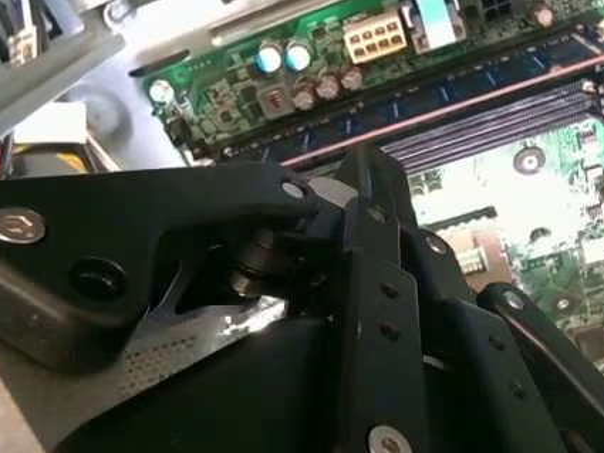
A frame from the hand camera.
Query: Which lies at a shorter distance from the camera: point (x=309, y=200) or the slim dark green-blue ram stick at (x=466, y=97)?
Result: Point (x=309, y=200) is closest.
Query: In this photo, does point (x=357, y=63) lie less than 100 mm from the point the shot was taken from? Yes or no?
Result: no
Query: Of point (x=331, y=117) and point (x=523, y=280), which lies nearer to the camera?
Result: That would be point (x=331, y=117).
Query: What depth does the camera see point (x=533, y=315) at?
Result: 111 mm or so.
